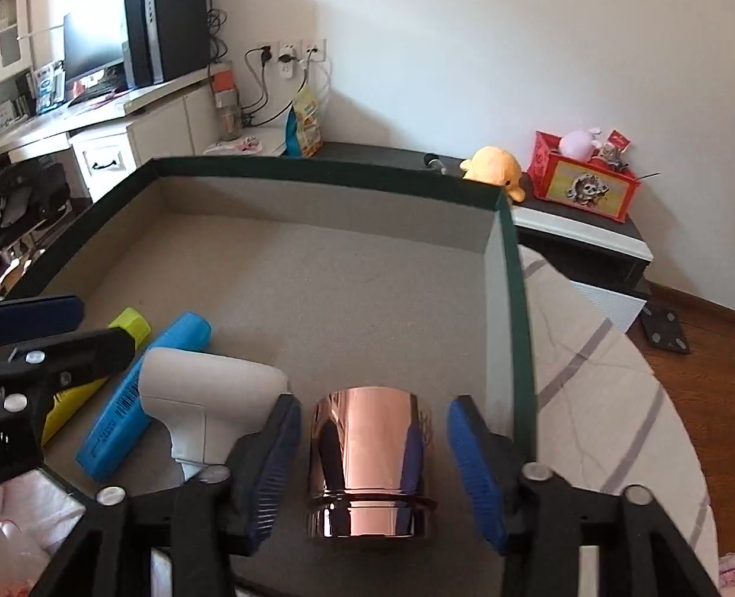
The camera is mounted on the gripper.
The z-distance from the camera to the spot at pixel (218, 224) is 269 millimeters.
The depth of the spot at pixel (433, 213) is 240 millimeters.
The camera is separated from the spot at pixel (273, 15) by 933 millimeters.
